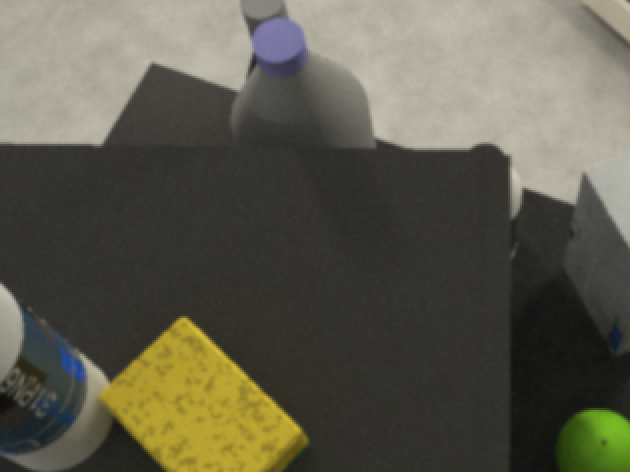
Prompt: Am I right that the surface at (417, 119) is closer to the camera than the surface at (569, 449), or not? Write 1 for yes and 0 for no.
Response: 0

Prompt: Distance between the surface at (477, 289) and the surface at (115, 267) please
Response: 7.8 inches

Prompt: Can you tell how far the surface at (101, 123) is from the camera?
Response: 74.3 inches

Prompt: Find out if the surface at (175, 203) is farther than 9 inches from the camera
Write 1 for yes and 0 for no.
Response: 1

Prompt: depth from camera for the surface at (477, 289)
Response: 20.6 inches

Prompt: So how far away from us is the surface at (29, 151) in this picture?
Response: 23.6 inches

